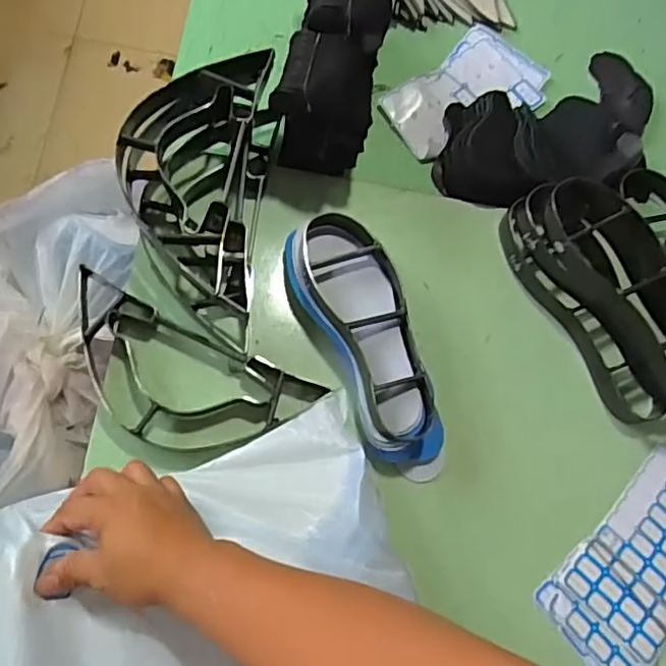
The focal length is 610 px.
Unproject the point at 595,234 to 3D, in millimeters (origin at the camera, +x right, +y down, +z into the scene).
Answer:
(289, -108, 669)

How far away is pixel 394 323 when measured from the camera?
61.4 cm

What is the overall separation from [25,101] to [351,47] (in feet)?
3.910

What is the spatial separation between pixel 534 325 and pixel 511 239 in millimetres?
100

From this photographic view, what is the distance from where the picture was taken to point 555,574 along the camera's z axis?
0.614m

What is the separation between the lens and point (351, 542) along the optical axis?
0.505 metres

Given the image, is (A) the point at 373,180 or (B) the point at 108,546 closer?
(B) the point at 108,546

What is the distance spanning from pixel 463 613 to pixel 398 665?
1.053 feet

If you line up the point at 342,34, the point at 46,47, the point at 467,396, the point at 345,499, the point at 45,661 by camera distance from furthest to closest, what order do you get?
the point at 46,47 → the point at 467,396 → the point at 342,34 → the point at 345,499 → the point at 45,661

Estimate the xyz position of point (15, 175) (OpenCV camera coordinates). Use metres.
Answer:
(-0.750, -0.372, 1.437)

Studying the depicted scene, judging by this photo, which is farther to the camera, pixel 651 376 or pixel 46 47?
pixel 46 47

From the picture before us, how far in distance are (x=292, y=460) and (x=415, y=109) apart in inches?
17.50

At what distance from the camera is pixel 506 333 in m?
0.672

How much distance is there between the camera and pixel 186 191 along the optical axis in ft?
2.155

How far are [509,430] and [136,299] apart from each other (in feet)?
1.357

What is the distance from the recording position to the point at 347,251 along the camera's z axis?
0.622 m

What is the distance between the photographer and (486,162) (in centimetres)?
67.5

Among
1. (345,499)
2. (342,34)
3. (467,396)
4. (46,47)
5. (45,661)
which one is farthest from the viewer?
(46,47)

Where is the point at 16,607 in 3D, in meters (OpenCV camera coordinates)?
(-0.200, 0.174, 0.385)

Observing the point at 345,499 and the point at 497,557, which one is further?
the point at 497,557

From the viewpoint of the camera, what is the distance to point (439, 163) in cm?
71.7

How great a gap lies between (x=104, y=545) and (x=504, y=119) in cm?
58.7

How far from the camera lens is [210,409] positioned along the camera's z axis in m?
0.611
